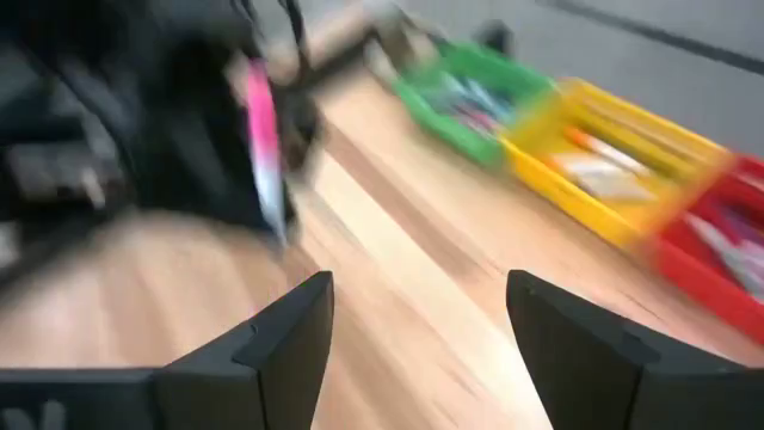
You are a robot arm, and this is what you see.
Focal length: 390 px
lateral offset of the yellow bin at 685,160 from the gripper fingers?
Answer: right: 26.3 centimeters
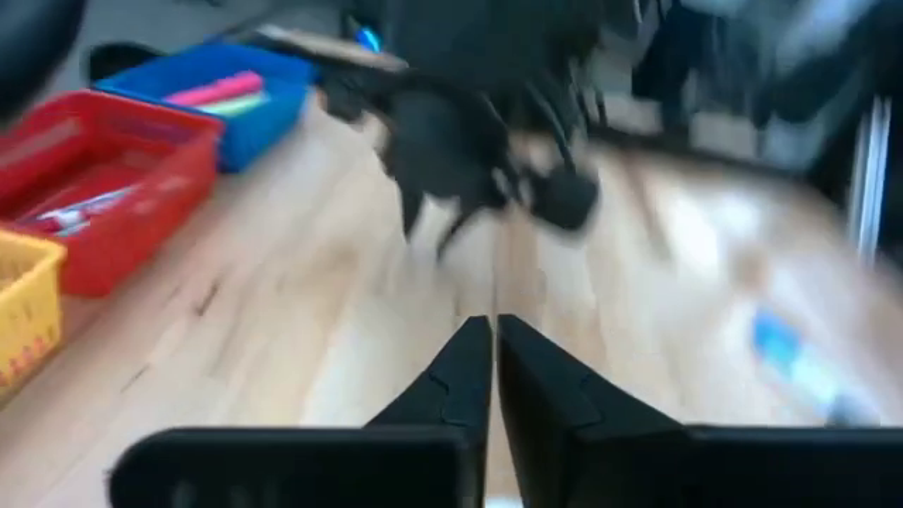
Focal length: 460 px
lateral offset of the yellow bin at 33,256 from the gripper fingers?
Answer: left: 21.0 centimeters
